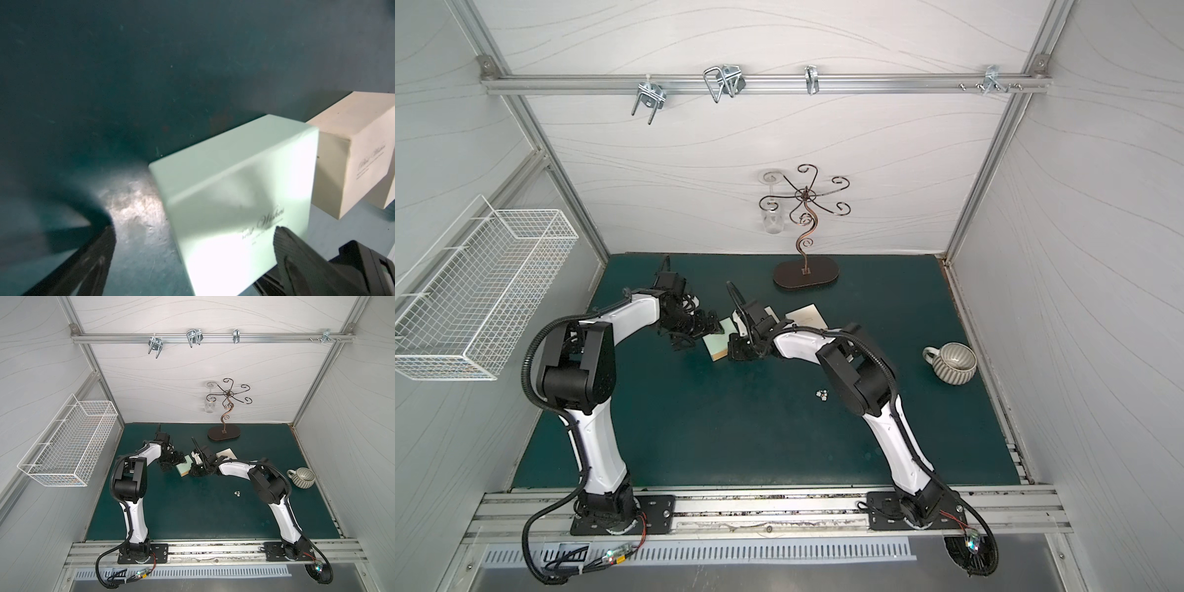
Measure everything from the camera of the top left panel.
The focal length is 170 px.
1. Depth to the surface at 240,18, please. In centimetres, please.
Around 8.9 centimetres.
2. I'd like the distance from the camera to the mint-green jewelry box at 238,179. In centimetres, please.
Around 7.4 centimetres.
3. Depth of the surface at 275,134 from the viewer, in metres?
Around 0.090 metres.
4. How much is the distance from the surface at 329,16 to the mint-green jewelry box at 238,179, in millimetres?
Around 133 millimetres.
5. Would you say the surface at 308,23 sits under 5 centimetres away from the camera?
No.
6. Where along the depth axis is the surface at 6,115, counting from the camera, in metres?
Around 0.061 metres.
